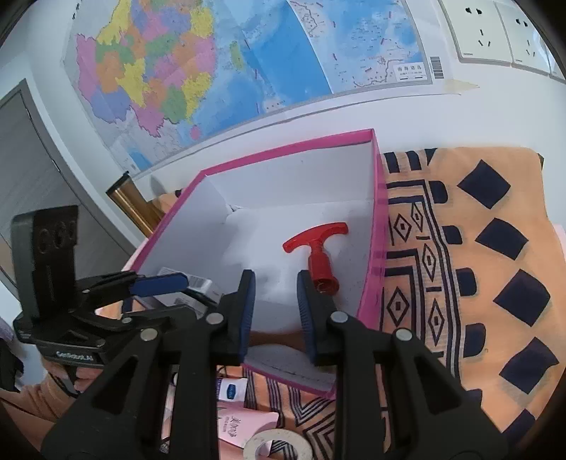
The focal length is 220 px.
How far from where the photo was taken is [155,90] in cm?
33.1

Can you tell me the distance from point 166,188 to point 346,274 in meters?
0.571

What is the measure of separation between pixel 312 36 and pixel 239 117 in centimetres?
17.7

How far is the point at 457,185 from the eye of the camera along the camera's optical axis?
194 millimetres

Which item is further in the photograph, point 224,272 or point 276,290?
point 224,272

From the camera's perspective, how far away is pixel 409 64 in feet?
0.528

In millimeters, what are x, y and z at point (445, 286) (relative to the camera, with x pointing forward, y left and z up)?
(158, -169, -63)

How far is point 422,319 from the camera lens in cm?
15.1

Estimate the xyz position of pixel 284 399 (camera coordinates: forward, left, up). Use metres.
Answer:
(0.155, -0.010, -0.167)

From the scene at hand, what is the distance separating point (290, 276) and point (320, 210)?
11.0 centimetres

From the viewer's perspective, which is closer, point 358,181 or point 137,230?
point 358,181

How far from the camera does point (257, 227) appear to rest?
1.146 feet

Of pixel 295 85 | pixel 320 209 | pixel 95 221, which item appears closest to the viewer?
pixel 295 85

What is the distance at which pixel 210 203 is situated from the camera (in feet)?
1.235

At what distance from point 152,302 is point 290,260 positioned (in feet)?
0.590

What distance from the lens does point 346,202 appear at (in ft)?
0.967

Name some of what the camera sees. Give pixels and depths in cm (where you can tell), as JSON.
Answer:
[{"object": "orange patterned cloth", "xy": [460, 283]}, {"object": "scratcher", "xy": [277, 331], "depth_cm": 21.2}, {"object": "tape roll", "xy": [279, 446]}]

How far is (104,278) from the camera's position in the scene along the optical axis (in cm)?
17.1
